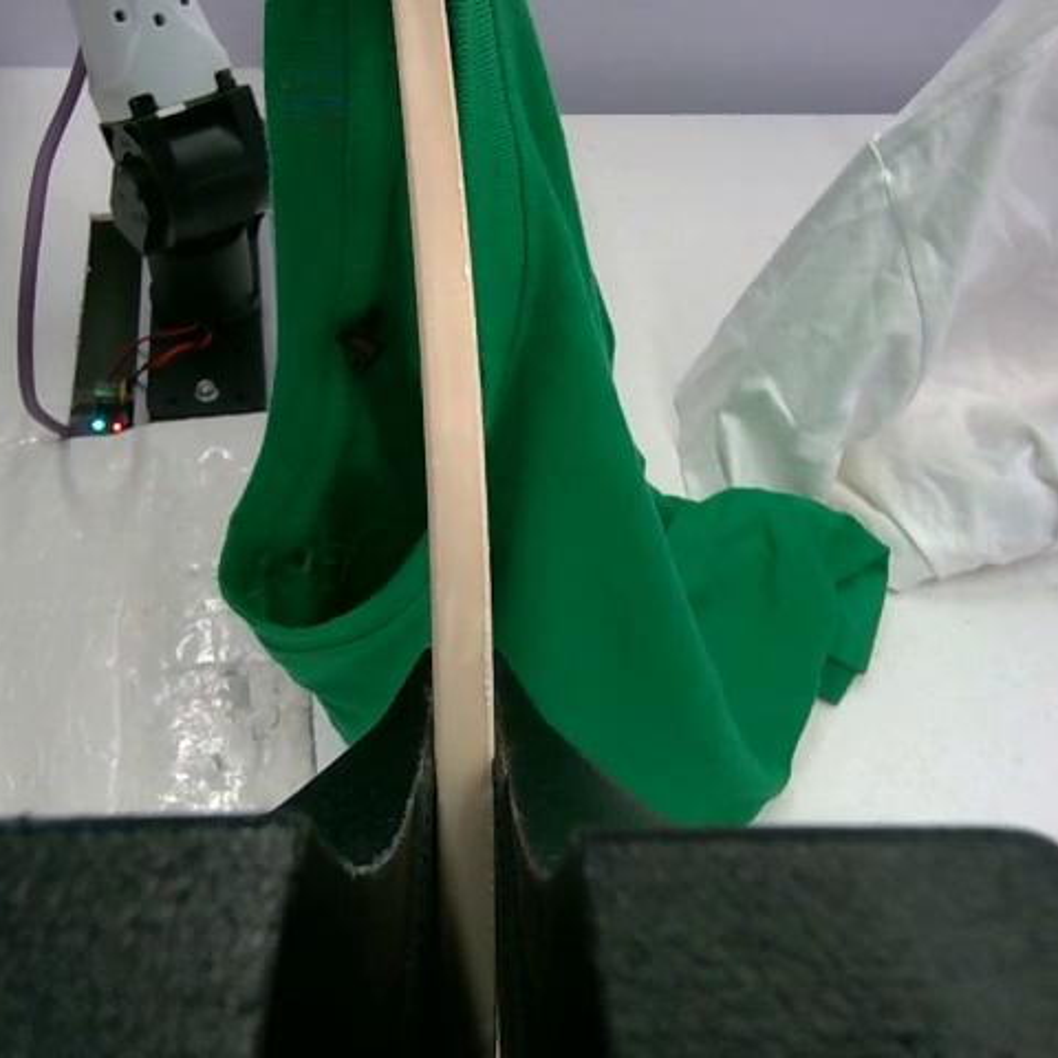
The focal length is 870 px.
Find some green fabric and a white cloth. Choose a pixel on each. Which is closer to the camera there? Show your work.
Green fabric: at (739, 583), depth ≈ 44.5 cm
White cloth: at (1019, 402), depth ≈ 51.2 cm
Compare the depths: 44.5 < 51.2
Answer: green fabric
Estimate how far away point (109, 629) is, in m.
0.438
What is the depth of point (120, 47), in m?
0.424
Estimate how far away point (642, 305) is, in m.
0.628
